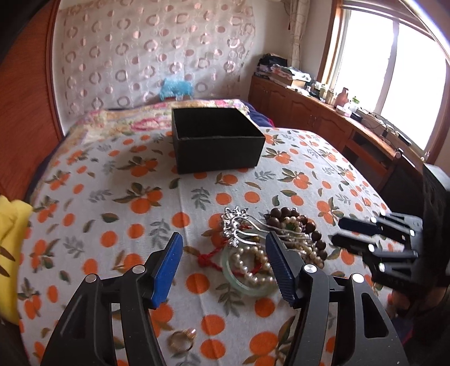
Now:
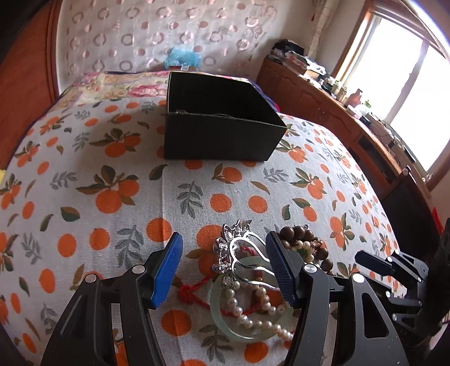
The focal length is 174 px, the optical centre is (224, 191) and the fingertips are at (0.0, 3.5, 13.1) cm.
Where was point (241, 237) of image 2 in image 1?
[240, 216]
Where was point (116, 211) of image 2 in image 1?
[147, 211]
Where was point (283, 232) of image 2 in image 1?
[272, 212]
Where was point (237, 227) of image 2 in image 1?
[236, 210]
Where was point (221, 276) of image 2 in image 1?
[228, 245]
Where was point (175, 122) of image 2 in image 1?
[182, 147]
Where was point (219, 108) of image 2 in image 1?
[214, 131]
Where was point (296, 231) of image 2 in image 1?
[283, 211]
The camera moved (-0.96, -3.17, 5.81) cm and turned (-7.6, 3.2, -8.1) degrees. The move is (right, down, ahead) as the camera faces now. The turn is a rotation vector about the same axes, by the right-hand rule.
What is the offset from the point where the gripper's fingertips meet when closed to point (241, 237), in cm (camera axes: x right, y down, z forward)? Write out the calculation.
Same point in image 1: (240, 216)
Lens distortion: small
Corrected for the turn = (240, 216) rotated by (7.6, -3.2, 8.1) degrees = (228, 194)
Parallax in y = 194 - 237 = -43 px
Pixels from centre = 194 - 191 = 3 px
Depth = (focal length * move down - pixels from centre * move ahead) / parallax = (174 * (-3.17) - 3 * 5.81) / (-43) = (-551.58 - 17.43) / (-43) = -569.01 / (-43) = 13.2 cm
Right of the camera = (x - centre x) * depth / focal length = (241 - 224) * 13.2 / 174 = 1.3 cm
Down from the camera = (y - centre y) * depth / focal length = (237 - 191) * 13.2 / 174 = 3.5 cm
Offset = (right, down, depth) - fingertips = (1.3, 3.5, 13.2) - (0.0, 3.5, 13.1) = (1.3, 0.0, 0.1) cm
Is that point where the fingertips would close? yes
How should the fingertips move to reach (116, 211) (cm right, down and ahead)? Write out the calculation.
Same point in image 1: (147, 211)
Lens distortion: large, but it mostly cancels out here
Corrected for the turn = (147, 211) rotated by (7.6, -3.2, 8.1) degrees = (135, 176)
Parallax in y = 176 - 211 = -35 px
Pixels from centre = 176 - 191 = -15 px
Depth = (focal length * move down - pixels from centre * move ahead) / parallax = (174 * (-3.17) - (-15) * 5.81) / (-35) = (-551.58 - (-87.15)) / (-35) = -464.43 / (-35) = 13.3 cm
Right of the camera ≈ -9.7 cm
Down from the camera ≈ 1.8 cm
Offset = (right, down, depth) - fingertips = (-9.7, 1.8, 13.3) - (0.0, 3.5, 13.1) = (-9.7, -1.7, 0.2) cm
Is that point where the fingertips would close? no
